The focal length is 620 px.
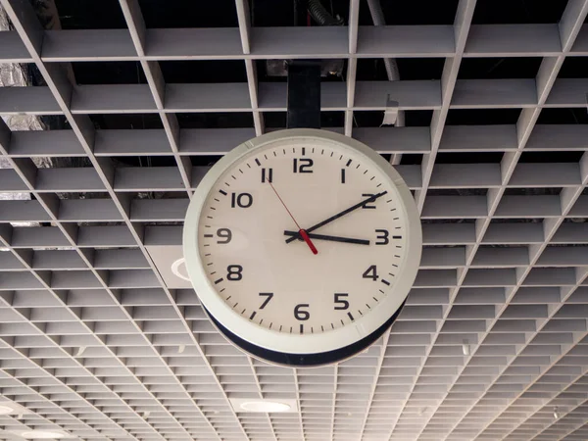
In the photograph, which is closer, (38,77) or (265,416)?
(38,77)

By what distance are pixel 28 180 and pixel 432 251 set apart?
88.5 inches

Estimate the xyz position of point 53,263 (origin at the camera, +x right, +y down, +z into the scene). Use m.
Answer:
(-1.45, 0.26, 3.74)

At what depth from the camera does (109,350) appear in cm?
508

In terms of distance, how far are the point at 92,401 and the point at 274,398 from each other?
1.95 m

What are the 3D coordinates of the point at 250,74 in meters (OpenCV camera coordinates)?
(-0.16, -0.54, 2.29)

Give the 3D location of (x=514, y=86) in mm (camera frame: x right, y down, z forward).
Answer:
(869, -528, 2445)

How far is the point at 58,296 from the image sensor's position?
411cm

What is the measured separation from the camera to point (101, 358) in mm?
5297

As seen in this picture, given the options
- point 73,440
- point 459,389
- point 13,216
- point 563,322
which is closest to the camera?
point 13,216

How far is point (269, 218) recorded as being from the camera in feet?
5.27

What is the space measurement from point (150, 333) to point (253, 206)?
11.1 feet

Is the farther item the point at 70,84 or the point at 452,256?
the point at 452,256

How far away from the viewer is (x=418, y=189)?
2.99m

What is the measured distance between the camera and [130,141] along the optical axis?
274 cm

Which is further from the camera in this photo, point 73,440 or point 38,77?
point 73,440

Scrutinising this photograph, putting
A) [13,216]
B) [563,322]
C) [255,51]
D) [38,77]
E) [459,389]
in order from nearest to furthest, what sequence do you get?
[255,51], [38,77], [13,216], [563,322], [459,389]

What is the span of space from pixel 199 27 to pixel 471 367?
4139mm

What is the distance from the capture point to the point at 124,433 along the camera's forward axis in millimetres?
7605

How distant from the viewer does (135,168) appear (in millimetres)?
3055

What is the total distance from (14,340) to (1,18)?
3341 mm

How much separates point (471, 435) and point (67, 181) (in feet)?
20.0

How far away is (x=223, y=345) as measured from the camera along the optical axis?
16.3 ft
